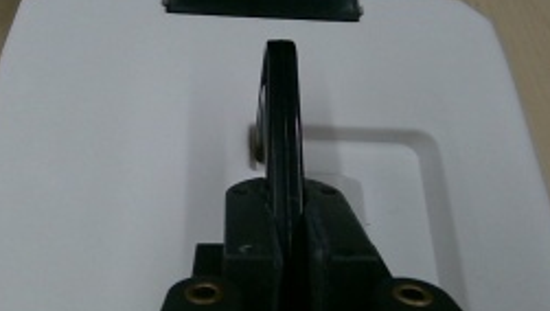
Q1. Could you estimate how far the black handle at <279, 110> is from the camera? (in cm)
A1. 10.5 centimetres

Q2. Could you estimate how far the spot at pixel <31, 288> is from the camera? (in cm)
A2. 9.6 centimetres

Q3. Could you estimate how far the spot at pixel <9, 88> is from the camera? (in cm)
A3. 13.0 centimetres

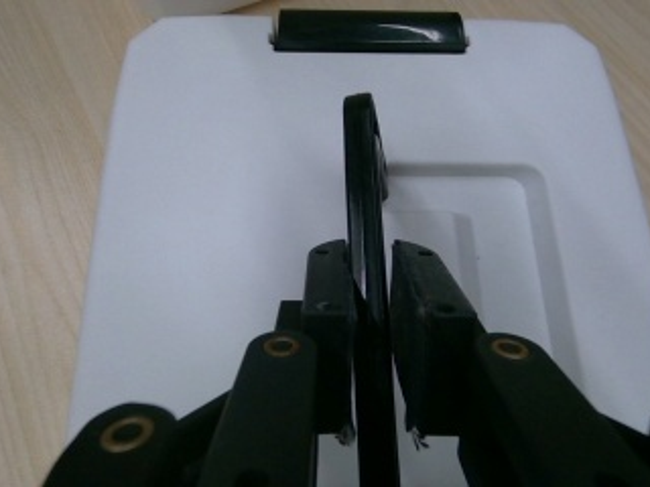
Q4. Could you estimate how far the spot at pixel <326, 132> is from the camera? (in cm)
A4. 14.4 centimetres

Q5. Could you estimate how far the black end latch at <366, 29> is from the camera? (in cm)
A5. 15.4 centimetres

Q6. Could you estimate how far the spot at pixel <565, 297> is from the camera? (in cm)
A6. 13.3 centimetres

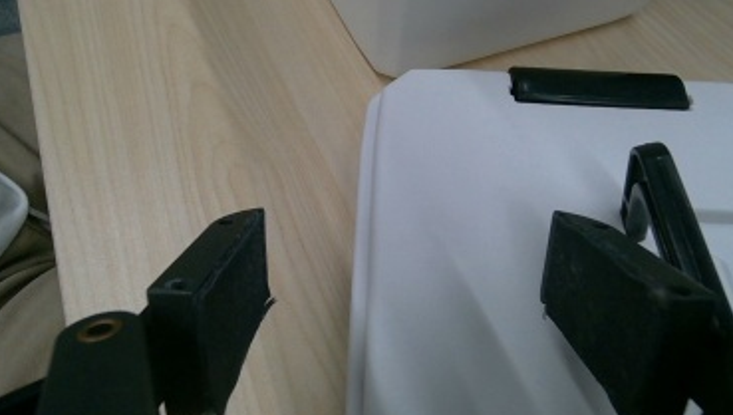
Q7. Could you estimate how far the black latch at <598, 88> is from the camera? (in cm)
A7. 16.5 centimetres

Q8. Could you estimate how far the spot at pixel <60, 394> is from the camera? (in cm)
A8. 5.2 centimetres

Q9. Could you estimate how far the bin at <497, 4> is from the camera? (in cm)
A9. 17.6 centimetres

